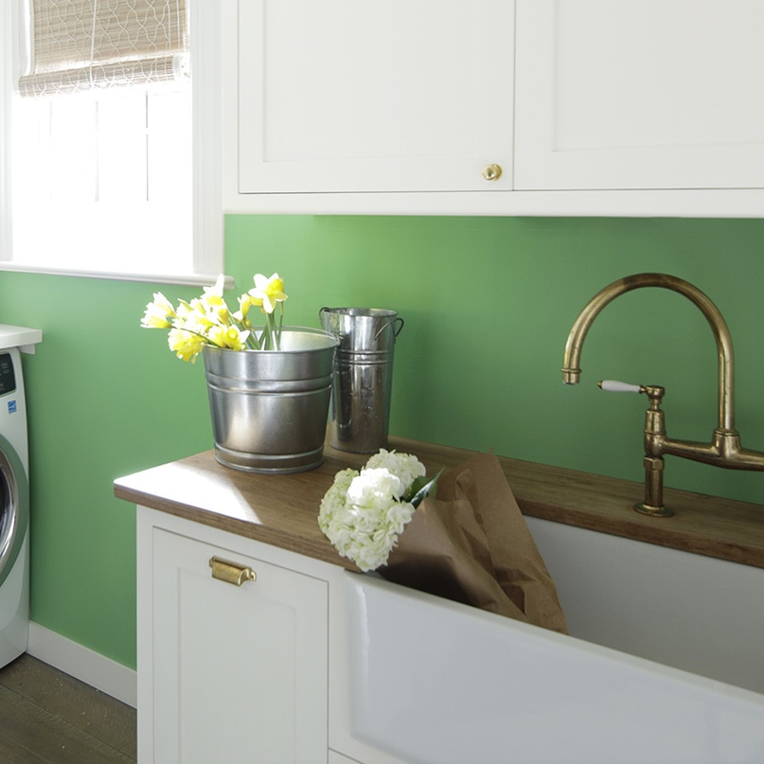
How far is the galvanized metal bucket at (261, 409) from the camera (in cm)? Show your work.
Edges: (286, 327), (285, 474)
True span ≈ 26.9 cm
Apparent span = √((286 − 285)² + (474 − 327)²) = 147 px
Focal length ≈ 870 px
Depth = focal length × true span ÷ apparent span = 870 × 26.9 ÷ 147 = 159.2 cm
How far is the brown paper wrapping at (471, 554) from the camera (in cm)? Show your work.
Edges: (376, 572), (567, 629)
True span ≈ 29.3 cm
Apparent span = √((567 − 376)² + (629 − 572)²) = 199 px
Depth = focal length × true span ÷ apparent span = 870 × 29.3 ÷ 199 = 128.1 cm
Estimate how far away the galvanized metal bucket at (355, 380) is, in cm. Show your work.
Edges: (361, 307), (358, 454)
True span ≈ 28.8 cm
Apparent span = √((361 − 358)² + (454 − 307)²) = 147 px
Depth = focal length × true span ÷ apparent span = 870 × 28.8 ÷ 147 = 170.4 cm
